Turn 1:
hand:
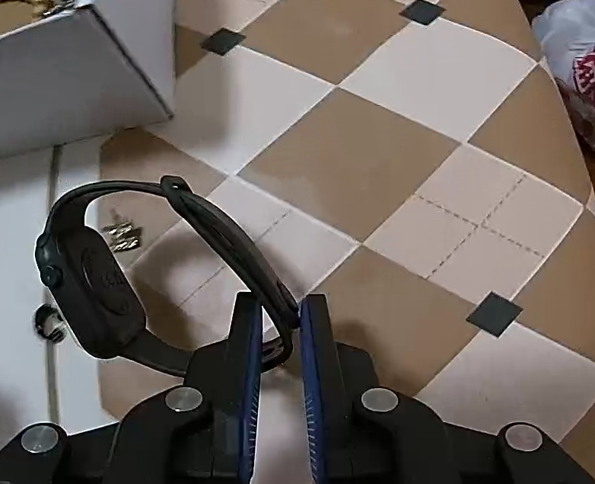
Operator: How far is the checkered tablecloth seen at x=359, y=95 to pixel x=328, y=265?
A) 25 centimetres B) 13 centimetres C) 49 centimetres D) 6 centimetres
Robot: D)
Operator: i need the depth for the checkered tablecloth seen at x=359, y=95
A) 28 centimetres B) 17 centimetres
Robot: B)
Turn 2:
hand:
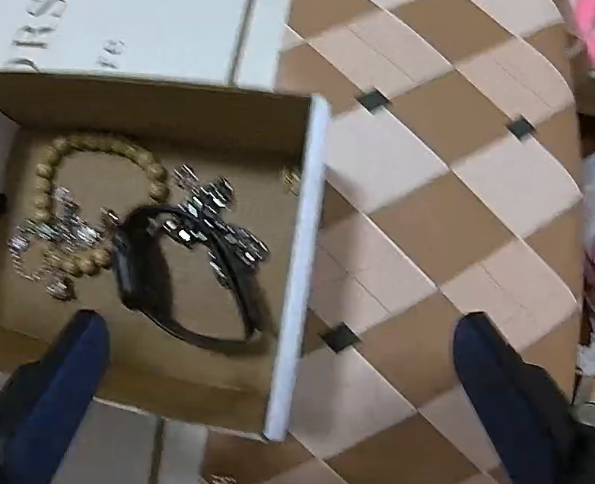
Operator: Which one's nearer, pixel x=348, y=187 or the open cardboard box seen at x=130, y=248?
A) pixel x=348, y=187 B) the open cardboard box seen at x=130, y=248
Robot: B)
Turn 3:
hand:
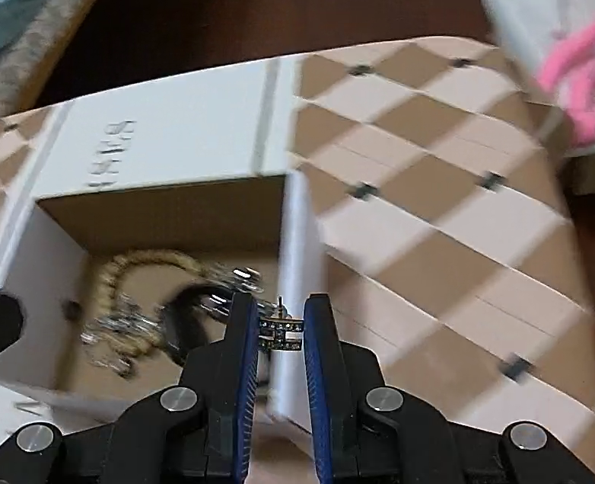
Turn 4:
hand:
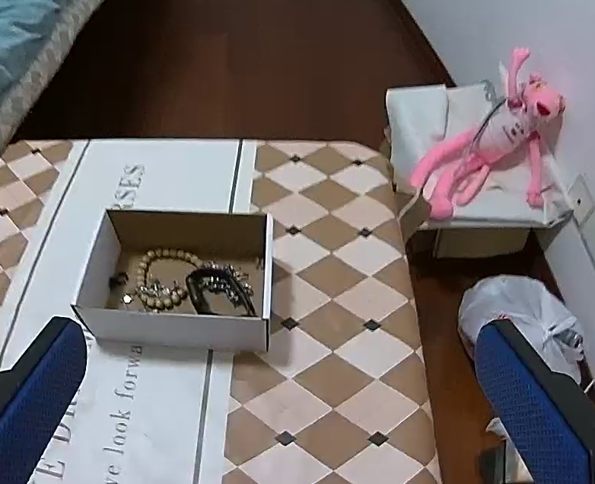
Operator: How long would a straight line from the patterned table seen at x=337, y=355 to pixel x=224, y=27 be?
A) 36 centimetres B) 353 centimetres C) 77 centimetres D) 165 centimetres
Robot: D)
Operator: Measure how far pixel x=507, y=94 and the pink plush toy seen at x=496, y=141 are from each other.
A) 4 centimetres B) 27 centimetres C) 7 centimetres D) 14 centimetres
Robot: D)
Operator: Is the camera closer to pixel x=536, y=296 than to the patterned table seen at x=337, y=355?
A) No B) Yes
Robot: A)
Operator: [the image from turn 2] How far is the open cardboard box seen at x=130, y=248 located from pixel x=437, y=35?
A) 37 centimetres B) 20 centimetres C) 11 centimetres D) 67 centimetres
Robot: B)
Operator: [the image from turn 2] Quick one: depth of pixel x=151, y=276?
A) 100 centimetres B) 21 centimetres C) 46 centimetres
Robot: B)
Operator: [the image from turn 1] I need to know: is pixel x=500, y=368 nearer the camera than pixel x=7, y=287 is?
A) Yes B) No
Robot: A)
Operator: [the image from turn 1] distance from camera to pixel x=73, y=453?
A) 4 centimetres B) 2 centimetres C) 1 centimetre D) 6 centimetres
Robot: D)
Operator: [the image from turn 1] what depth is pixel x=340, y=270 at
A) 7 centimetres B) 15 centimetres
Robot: B)
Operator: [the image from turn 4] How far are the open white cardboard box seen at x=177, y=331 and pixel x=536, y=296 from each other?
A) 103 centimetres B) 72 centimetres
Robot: B)
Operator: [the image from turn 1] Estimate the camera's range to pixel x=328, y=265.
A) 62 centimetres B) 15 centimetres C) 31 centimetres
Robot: B)
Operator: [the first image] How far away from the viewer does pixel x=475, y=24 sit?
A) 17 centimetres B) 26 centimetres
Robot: A)
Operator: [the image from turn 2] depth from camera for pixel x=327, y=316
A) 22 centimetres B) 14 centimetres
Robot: A)
